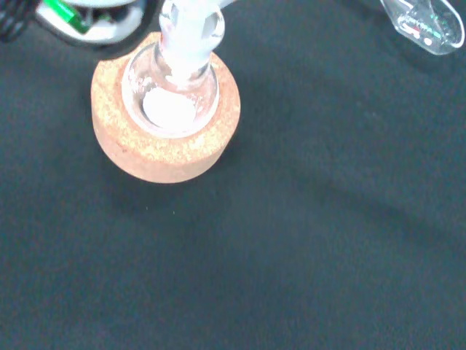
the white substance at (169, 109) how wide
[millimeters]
Approx. 27 millimeters.
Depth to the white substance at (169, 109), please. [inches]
Approx. 8.9 inches.
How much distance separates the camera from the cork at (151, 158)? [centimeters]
Approx. 22.4 centimeters.
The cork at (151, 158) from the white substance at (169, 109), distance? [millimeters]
Approx. 27 millimeters.
